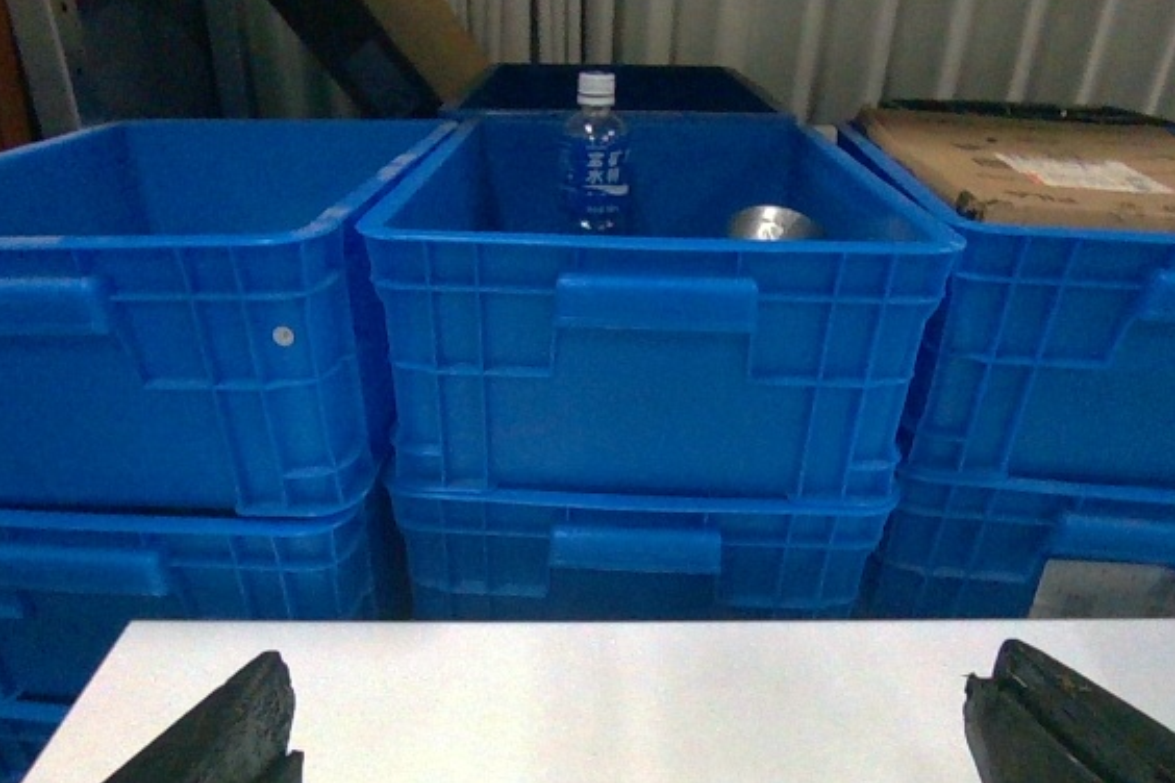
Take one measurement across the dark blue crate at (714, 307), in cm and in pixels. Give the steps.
Real size ≈ 29.0 cm
Endpoints: (386, 307), (934, 307)
Apparent size = 934 - 386 = 548 px
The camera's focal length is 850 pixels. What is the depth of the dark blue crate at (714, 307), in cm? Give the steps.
Depth = focal length * real size / apparent size = 850 * 29.0 / 548 = 45.0 cm
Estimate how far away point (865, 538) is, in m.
0.516
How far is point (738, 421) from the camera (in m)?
0.479
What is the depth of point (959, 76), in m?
1.757
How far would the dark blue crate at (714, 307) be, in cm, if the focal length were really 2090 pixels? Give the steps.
Depth = focal length * real size / apparent size = 2090 * 29.0 / 548 = 110.6 cm
